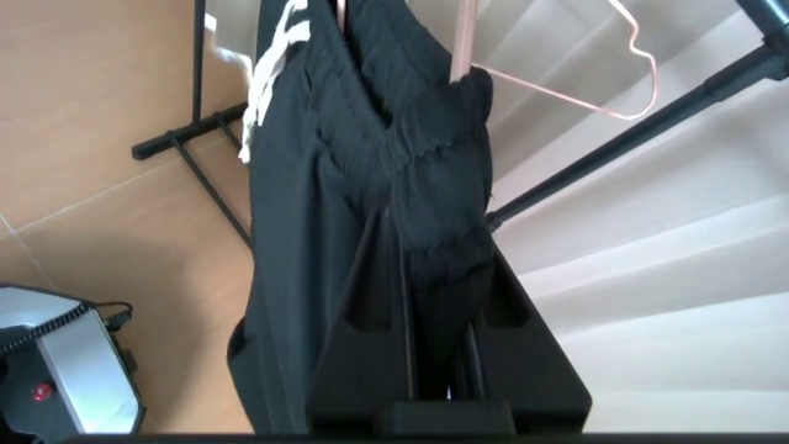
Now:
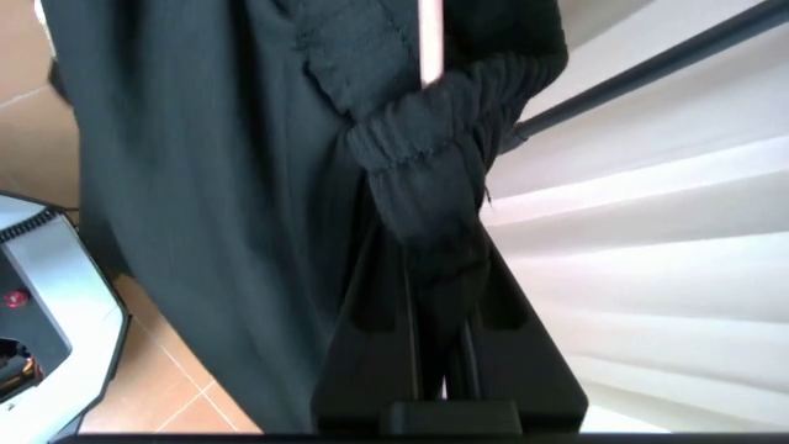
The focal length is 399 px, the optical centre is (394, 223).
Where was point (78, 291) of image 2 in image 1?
[99, 383]
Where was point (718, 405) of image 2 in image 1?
out of view
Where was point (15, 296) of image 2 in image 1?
[42, 389]
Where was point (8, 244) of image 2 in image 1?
[43, 338]
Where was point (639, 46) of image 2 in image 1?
[591, 145]
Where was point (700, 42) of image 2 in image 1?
[612, 146]
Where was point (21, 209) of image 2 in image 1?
[58, 305]
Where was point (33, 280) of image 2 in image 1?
[60, 372]
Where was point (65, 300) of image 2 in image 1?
[87, 392]
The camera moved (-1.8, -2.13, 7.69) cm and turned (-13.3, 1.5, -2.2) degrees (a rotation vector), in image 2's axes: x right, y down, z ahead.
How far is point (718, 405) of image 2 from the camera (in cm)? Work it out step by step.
Same point in image 1: out of view, so can't triangulate
Depth by eye ~ 81.3 cm
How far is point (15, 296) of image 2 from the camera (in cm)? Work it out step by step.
Same point in image 1: (42, 389)
Lens distortion: too large to triangulate
Depth by eye ~ 74.5 cm
